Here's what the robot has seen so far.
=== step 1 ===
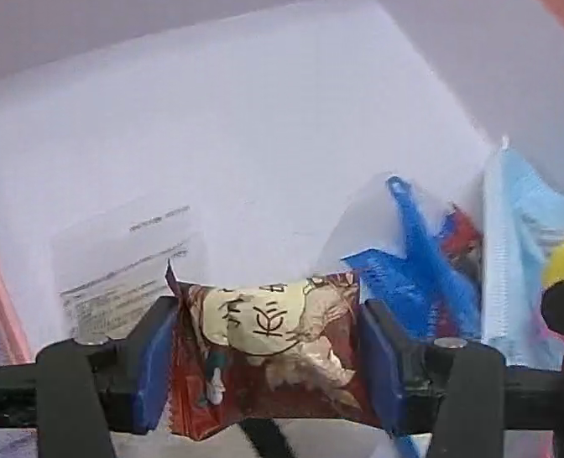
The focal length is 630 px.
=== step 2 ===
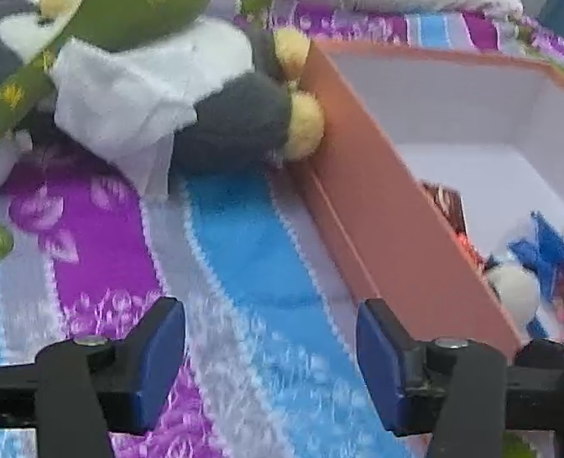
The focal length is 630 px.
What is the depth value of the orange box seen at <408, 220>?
41.4 cm
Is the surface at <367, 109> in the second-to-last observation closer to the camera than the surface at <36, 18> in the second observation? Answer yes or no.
Yes
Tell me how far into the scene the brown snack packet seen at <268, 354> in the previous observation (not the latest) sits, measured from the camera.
13.8 cm
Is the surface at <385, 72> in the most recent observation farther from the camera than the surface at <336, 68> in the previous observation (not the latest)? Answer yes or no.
Yes
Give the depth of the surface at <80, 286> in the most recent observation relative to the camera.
42.0 cm
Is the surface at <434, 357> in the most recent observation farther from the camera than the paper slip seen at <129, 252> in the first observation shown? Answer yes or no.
No
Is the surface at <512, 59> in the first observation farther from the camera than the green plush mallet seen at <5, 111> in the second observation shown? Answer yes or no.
No
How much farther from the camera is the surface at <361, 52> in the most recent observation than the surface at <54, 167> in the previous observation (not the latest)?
24.9 cm
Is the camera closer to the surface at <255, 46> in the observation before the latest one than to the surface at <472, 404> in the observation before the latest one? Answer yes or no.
No
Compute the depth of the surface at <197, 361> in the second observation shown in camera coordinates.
40.0 cm
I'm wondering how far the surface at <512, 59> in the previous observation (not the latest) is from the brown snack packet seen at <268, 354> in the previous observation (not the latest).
28.5 cm
